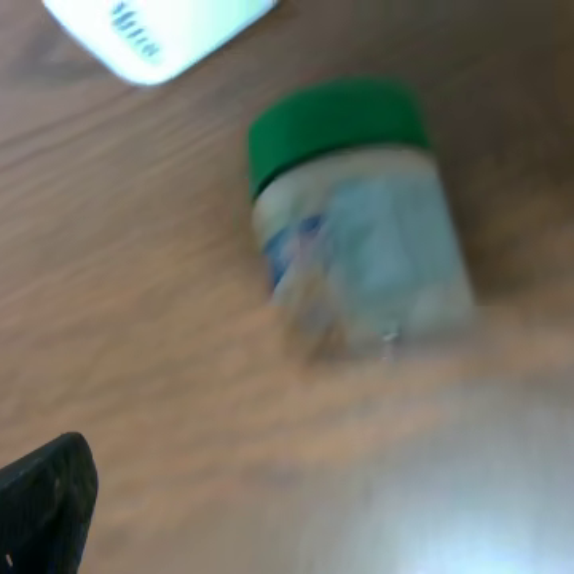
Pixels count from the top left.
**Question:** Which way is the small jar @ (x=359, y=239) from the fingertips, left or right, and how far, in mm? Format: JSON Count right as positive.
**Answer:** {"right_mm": 4}

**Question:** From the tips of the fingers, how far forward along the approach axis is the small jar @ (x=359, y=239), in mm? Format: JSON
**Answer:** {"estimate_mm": 73}

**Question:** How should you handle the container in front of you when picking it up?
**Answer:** Grip it gently but firmly around its sides, rather than lifting it by the lid, in case the lid is loose.

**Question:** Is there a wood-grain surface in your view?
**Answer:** Yes, a brown wood-grain surface fills most of the view.

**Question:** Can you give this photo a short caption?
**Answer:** Blurry green-lidded jar on a wooden surface

